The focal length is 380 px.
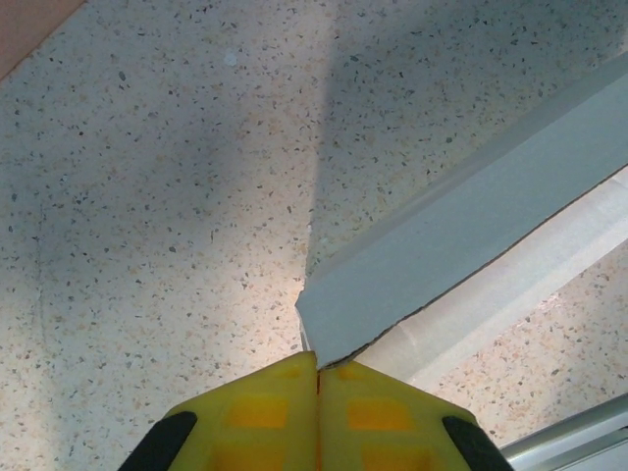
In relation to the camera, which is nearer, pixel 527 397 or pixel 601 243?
pixel 601 243

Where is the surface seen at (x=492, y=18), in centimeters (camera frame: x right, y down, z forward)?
(10.7, -13.0, 22.6)

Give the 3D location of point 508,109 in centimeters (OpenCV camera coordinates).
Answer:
(11.8, -7.6, 22.9)

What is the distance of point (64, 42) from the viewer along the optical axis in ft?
0.720

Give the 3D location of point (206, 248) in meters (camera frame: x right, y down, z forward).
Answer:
(-0.064, 0.008, 0.226)

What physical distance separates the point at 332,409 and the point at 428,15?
0.774 feet

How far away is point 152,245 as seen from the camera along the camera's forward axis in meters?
0.225

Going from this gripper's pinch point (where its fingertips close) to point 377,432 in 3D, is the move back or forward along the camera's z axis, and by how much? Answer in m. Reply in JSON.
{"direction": "back", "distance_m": 0.032}

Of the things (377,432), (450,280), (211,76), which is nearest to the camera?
(377,432)

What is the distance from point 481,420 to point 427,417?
0.210m

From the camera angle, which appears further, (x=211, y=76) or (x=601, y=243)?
(x=211, y=76)

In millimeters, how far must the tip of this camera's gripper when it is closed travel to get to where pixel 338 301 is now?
19

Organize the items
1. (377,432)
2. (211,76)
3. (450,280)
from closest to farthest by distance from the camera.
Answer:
(377,432) → (450,280) → (211,76)

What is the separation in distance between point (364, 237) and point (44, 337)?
199 mm

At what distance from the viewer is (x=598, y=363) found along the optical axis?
9.26 inches

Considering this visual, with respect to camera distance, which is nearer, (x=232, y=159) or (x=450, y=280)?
(x=450, y=280)

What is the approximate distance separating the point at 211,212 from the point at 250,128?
0.055 m

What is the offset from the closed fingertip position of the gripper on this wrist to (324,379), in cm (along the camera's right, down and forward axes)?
(0.1, -0.6, -1.7)

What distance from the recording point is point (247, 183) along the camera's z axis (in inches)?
8.88

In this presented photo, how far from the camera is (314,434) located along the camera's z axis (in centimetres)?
6.1

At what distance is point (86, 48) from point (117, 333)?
16.8cm

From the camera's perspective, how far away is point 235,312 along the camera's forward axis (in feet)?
0.748

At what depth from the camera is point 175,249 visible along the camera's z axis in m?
0.226

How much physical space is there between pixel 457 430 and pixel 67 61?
26.6 centimetres

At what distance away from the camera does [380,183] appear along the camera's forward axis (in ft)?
0.748

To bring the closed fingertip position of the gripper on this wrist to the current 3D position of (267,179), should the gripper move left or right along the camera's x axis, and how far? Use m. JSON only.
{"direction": "left", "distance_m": 0.029}

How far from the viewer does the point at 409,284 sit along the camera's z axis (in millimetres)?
98
